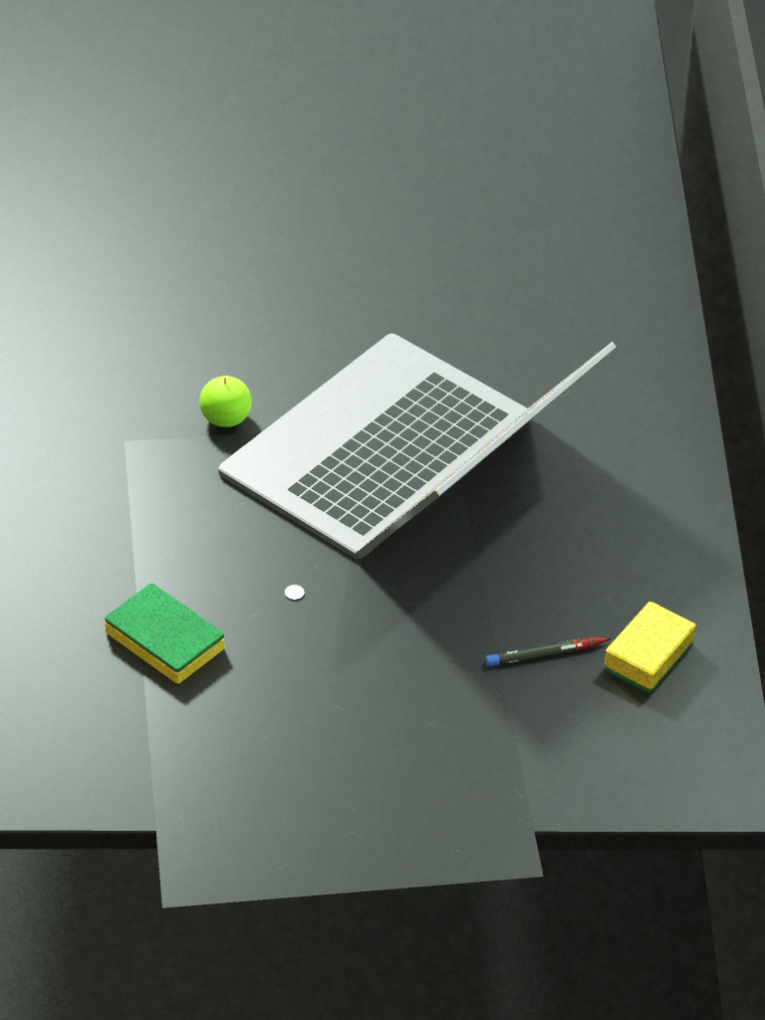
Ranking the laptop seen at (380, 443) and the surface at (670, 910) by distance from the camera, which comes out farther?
The surface at (670, 910)
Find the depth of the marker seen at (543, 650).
2.90m
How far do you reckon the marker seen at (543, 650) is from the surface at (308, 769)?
0.29m
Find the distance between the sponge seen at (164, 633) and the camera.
2.88m
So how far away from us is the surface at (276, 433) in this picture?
3.13m
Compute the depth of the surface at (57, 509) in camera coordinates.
3.05m
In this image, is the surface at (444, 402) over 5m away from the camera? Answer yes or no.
No
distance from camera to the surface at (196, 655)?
2.86m
